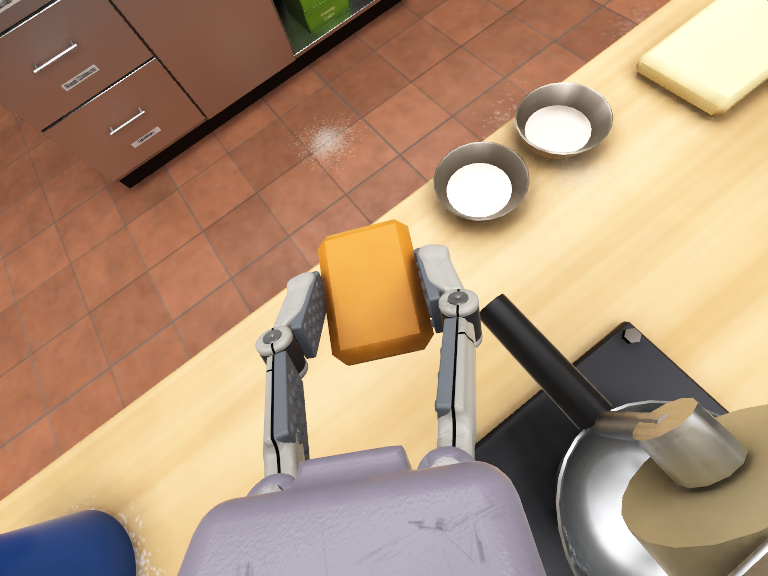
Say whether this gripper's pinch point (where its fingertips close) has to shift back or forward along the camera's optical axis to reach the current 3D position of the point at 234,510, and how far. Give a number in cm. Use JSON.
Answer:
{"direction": "back", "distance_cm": 7.3}

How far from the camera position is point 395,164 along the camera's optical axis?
4.866 ft

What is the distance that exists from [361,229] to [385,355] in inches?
2.10

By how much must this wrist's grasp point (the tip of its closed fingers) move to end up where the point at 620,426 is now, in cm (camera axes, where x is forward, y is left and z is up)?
(3.7, -12.1, -6.5)

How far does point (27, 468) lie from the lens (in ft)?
4.283

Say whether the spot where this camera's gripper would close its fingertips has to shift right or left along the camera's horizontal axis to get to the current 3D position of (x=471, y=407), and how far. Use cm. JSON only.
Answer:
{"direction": "right", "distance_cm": 2.5}

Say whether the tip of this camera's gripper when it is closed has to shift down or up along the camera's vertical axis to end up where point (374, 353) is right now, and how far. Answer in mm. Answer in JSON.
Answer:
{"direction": "down", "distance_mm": 22}

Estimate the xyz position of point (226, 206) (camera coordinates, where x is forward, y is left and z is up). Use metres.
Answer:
(1.560, 0.723, 0.374)

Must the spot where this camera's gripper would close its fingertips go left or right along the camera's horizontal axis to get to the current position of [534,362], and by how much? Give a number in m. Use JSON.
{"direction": "right", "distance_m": 0.098}

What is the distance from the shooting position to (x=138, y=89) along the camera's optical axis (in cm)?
136.5

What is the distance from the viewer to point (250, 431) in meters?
0.318

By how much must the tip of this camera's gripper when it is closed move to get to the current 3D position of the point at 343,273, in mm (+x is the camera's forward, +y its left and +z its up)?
(6, 11, 9)

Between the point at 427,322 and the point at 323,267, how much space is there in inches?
1.92

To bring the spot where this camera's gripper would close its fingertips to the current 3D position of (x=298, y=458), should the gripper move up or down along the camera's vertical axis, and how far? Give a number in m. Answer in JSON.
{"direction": "down", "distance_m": 0.036}

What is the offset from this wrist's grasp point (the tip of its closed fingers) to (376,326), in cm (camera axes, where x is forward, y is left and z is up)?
(-0.3, -0.3, -1.2)

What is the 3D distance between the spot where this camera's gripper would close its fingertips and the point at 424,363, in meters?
0.200

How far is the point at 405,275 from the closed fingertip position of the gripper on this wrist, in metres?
0.016

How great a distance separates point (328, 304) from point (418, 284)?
3.7 centimetres

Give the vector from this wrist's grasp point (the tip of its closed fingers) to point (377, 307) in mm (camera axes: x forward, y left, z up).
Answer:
(0, -3, -5)

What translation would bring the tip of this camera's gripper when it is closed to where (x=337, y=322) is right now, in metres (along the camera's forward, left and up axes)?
(0.000, 0.012, -0.010)
